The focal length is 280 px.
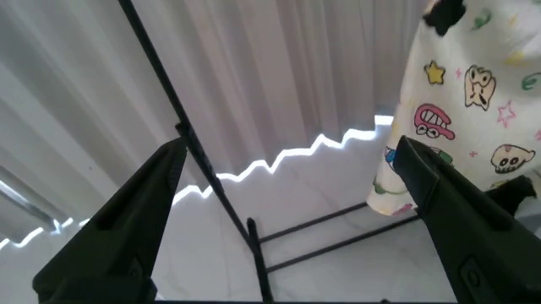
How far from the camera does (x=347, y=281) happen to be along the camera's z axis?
1.006m

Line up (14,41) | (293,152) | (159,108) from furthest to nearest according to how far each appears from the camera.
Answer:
(293,152) > (159,108) > (14,41)

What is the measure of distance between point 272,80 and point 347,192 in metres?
0.645

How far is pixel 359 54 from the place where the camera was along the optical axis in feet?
4.533

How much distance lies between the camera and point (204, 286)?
110.6 centimetres

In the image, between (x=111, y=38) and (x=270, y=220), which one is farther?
(x=270, y=220)

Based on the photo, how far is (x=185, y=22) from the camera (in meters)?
1.073

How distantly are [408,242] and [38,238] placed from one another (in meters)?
1.835

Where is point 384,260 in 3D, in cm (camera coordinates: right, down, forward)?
(43.7, 40.1, 103.0)

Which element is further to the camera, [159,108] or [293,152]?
[293,152]

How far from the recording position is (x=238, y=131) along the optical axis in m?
1.497

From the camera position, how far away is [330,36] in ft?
4.184

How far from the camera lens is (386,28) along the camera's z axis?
1.329 meters

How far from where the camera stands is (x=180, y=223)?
1.349m

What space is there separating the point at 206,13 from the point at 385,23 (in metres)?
0.846

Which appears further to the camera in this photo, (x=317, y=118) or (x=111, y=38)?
(x=317, y=118)

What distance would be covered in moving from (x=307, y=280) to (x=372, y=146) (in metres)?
0.771

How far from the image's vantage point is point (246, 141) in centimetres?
155.8

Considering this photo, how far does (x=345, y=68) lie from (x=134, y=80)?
1005 millimetres

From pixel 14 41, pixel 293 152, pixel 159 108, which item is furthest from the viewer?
pixel 293 152

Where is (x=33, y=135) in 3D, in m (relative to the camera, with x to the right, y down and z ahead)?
(-1.027, -0.082, 1.191)

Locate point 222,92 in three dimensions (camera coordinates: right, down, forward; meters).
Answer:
(-0.217, -0.296, 1.317)

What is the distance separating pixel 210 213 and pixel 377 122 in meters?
1.044
